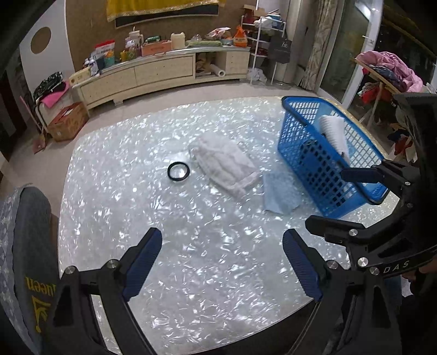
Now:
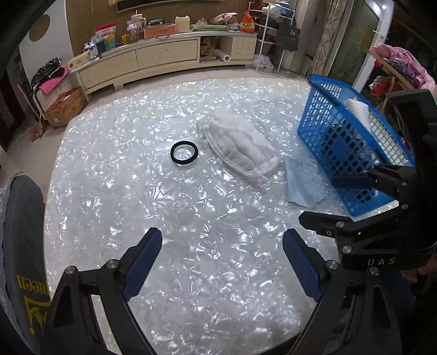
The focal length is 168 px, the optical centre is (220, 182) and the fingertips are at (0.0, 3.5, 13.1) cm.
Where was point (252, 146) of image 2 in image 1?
[234, 164]
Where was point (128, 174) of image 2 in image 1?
[133, 189]
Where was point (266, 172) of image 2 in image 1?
[246, 185]
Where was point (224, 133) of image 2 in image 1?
[210, 155]
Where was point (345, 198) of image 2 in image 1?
[321, 205]
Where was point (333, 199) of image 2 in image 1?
[308, 206]
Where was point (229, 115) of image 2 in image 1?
[216, 138]
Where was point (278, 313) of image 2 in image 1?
[256, 302]
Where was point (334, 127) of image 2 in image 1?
[304, 144]
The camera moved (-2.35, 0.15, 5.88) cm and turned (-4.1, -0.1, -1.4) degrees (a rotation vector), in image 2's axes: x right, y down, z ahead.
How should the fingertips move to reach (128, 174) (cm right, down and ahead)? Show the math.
In image 1: (133, 189)
Lens distortion: too large to triangulate
Estimated depth: about 24.5 cm
Right of the camera: about -15.2 cm
Down from the camera: about -1.4 cm
From the fingertips = (right, down, depth) - fingertips = (-15.2, -1.4, 24.5) - (0.0, 3.5, 13.1) = (-15.2, -4.9, 11.4) cm
Between the fingers? no
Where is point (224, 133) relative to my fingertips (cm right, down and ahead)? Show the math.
In image 1: (210, 155)
Lens distortion: small
With the camera's turn undone = (210, 155) rotated by (4.1, 0.1, 1.4) degrees = (211, 142)
Shift in x = 211 - 224 = -13 px
Pixels from centre = 211 - 220 = -9 px
Depth = (focal length * move right - pixels from centre * move ahead) / shift = (168 * (-2.35) - (-9) * 5.88) / (-13) = (-394.8 - (-52.92)) / (-13) = -341.88 / (-13) = 26.3 cm
Right of the camera: about 0.6 cm
Down from the camera: about -8.0 cm
From the fingertips = (right, down, depth) - fingertips = (0.6, -8.0, 26.3) - (0.0, 3.5, 13.1) = (0.6, -11.5, 13.2) cm
Between the fingers? no
